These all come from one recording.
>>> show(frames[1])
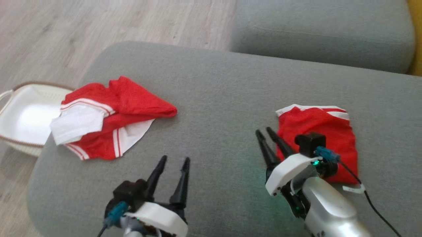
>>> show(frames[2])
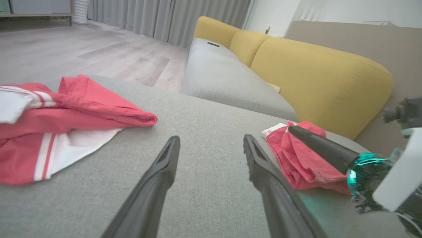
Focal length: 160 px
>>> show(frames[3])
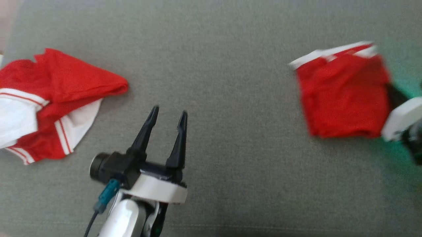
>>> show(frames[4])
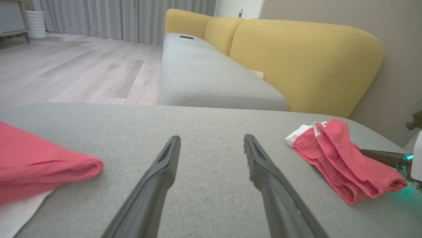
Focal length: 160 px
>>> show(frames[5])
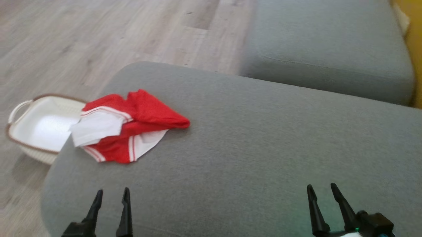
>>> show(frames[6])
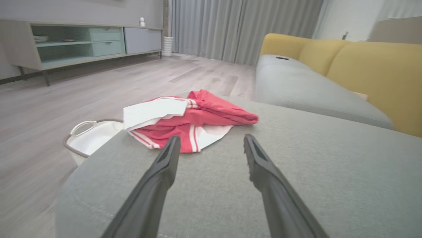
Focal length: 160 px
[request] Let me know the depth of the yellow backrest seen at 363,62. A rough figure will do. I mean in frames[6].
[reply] I'd say 1054 millimetres.
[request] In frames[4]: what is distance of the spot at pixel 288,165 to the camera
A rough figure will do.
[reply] It's roughly 274 millimetres from the lens.
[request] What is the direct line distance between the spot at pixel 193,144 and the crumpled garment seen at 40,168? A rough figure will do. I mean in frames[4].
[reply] 189 millimetres
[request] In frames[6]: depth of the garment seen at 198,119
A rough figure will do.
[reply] Somewhere near 320 millimetres.
